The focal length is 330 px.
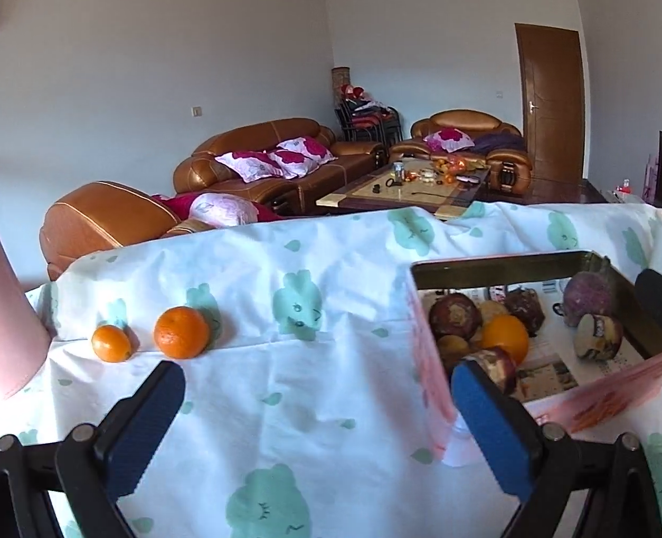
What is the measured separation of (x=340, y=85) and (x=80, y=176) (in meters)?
3.67

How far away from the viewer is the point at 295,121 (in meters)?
3.29

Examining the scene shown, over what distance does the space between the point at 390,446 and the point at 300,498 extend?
0.192 feet

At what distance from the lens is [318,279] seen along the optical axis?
0.906ft

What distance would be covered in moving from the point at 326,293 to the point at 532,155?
14.563ft

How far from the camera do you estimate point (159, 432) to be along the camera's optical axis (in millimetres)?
77

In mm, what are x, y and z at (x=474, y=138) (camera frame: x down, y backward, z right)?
(-1504, -3248, 1670)

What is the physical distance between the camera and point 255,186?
81.52 inches

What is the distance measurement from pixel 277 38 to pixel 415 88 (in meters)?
1.91

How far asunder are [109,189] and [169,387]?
4.305ft

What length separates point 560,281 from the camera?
264 millimetres

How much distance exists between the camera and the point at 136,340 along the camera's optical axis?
0.26m

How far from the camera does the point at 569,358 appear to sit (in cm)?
19.1

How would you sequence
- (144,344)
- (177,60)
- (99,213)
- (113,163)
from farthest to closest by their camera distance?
(177,60)
(113,163)
(99,213)
(144,344)

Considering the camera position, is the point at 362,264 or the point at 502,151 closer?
the point at 362,264

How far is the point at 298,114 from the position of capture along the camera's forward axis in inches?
141.70

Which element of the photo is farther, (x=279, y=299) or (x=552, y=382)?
(x=279, y=299)

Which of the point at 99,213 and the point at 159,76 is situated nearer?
the point at 99,213

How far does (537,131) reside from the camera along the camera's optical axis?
330.6 centimetres

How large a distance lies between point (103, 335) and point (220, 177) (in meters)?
2.28

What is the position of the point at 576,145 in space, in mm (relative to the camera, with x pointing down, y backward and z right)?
(-1611, -3109, 3246)

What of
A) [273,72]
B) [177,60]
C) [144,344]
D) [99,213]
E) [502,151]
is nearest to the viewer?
[144,344]

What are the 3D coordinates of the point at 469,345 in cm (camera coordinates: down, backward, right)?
(5.3, -20.9, 9.8)
